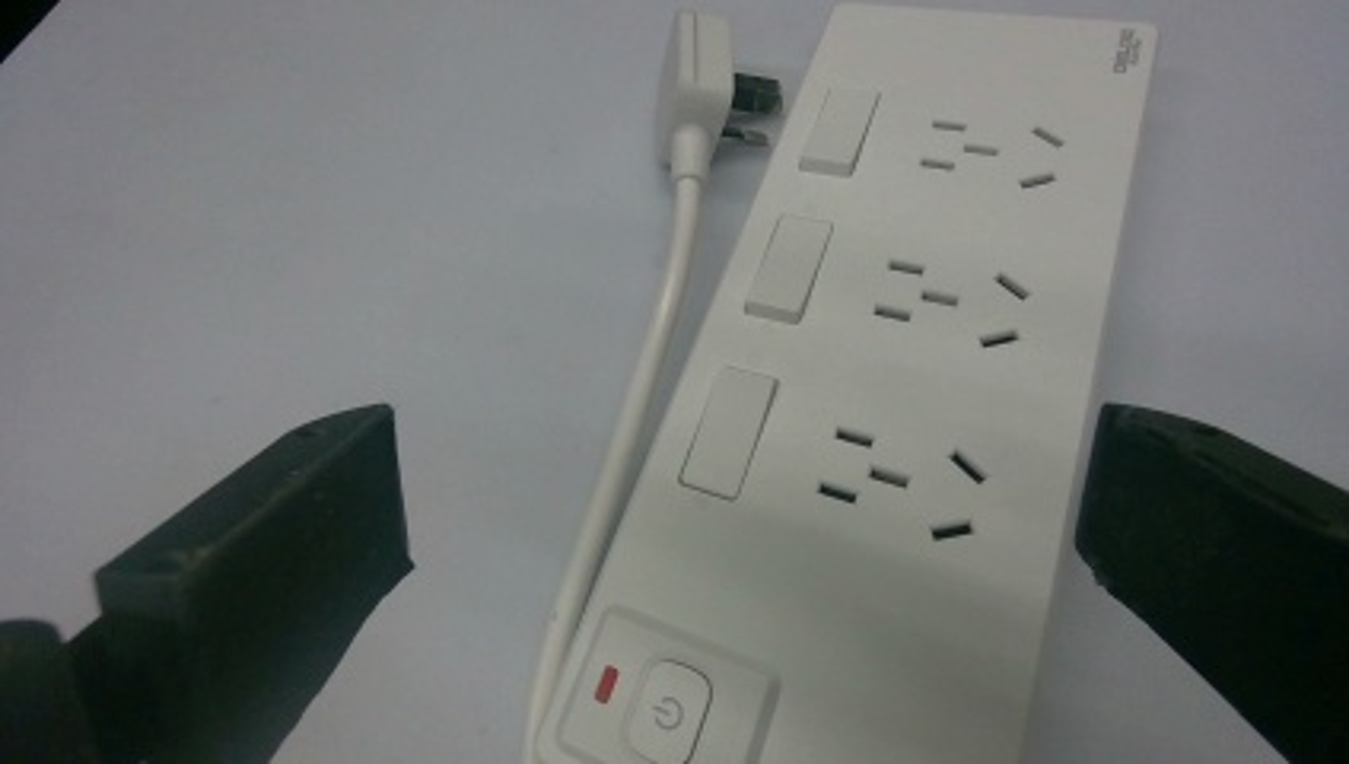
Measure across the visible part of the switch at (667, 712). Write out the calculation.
Real size ≈ 1.3 cm
Opposite edges: (638, 703), (701, 724)
Size in the image = √((701 − 638)² + (724 − 703)²) = 66 px
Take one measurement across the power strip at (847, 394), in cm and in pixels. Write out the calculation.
Real size ≈ 8.3 cm
Opposite edges: (689, 361), (1078, 444)
Size in the image = √((1078 − 689)² + (444 − 361)²) = 398 px
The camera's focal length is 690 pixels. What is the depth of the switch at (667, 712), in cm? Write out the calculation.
Distance from the camera = focal length × real size ÷ size in the image = 690 × 1.3 ÷ 66 = 13.6 cm
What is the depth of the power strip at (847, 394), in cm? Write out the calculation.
Distance from the camera = focal length × real size ÷ size in the image = 690 × 8.3 ÷ 398 = 14.4 cm
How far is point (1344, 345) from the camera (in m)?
0.156
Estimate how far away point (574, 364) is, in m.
0.201
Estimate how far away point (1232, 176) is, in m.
0.178
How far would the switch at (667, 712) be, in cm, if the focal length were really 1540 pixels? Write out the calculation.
Distance from the camera = focal length × real size ÷ size in the image = 1540 × 1.3 ÷ 66 = 30.3 cm
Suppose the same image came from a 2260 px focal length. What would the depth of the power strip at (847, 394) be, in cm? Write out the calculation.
Distance from the camera = focal length × real size ÷ size in the image = 2260 × 8.3 ÷ 398 = 47.1 cm
